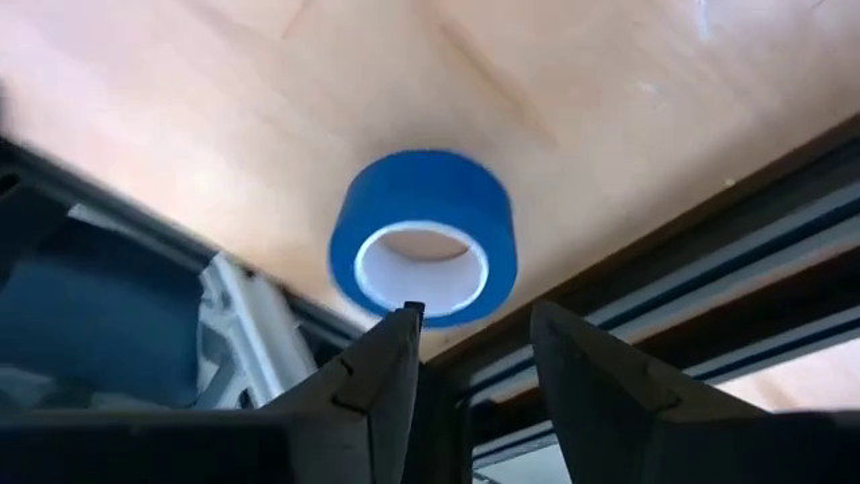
Question: How wide should I open the fingers to get around the blue tape roll (cm)? Roughly is fine. Answer in JSON.
Answer: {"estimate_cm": 6}

Question: Compute the depth of the blue tape roll in camera coordinates. In cm, please. Roughly is fine. Answer in JSON.
Answer: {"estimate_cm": 13}

